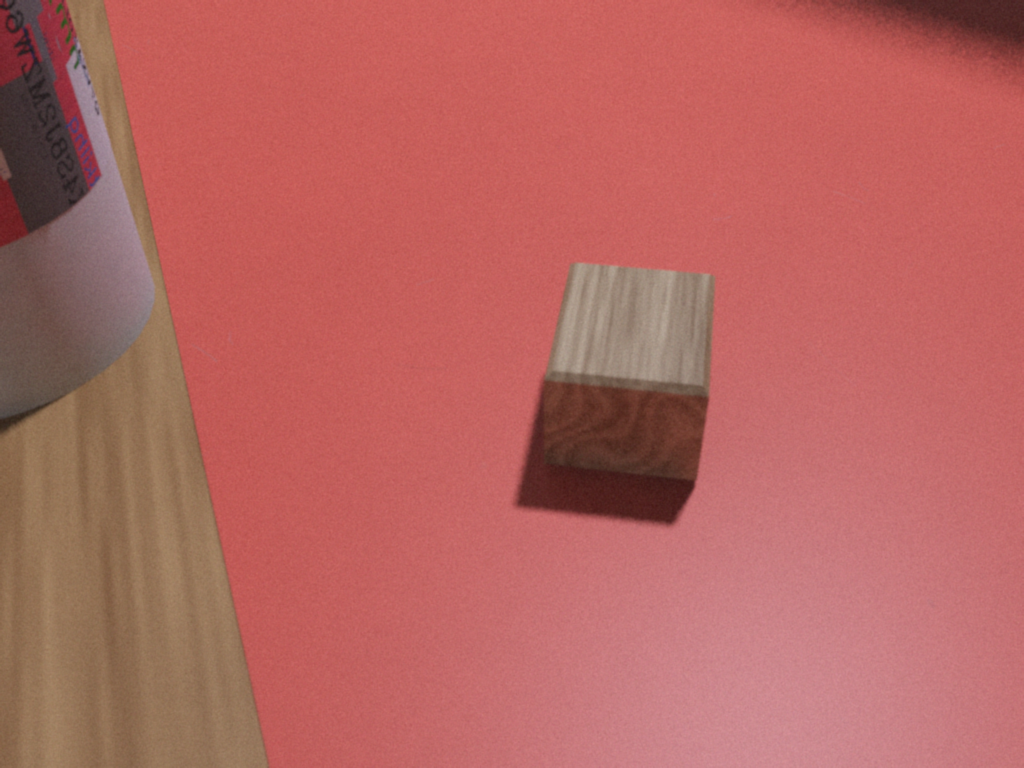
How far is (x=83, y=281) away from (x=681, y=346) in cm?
12.8

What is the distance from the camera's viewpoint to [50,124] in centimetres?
20.5

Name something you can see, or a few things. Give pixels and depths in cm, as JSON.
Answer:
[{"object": "block", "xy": [630, 371], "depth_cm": 19.6}]

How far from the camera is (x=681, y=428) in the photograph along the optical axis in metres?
0.199

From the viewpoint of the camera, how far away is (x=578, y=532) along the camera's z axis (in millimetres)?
201

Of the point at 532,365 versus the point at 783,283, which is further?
the point at 783,283

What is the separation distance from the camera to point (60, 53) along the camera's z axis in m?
0.206

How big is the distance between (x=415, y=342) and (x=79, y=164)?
81mm

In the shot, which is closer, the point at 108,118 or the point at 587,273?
the point at 587,273

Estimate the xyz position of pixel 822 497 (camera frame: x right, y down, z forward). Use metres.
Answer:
(0.061, 0.022, 0.206)

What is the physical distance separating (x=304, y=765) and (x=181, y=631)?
3.7 cm

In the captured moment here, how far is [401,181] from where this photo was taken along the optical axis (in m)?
0.296

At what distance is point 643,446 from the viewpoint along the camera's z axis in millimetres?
204

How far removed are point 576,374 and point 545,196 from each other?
0.345ft

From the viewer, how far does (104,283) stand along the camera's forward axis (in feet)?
0.759

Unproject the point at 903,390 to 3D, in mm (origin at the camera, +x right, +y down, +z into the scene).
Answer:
(85, 1, 228)

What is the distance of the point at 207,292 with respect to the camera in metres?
0.259

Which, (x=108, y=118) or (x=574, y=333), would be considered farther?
(x=108, y=118)
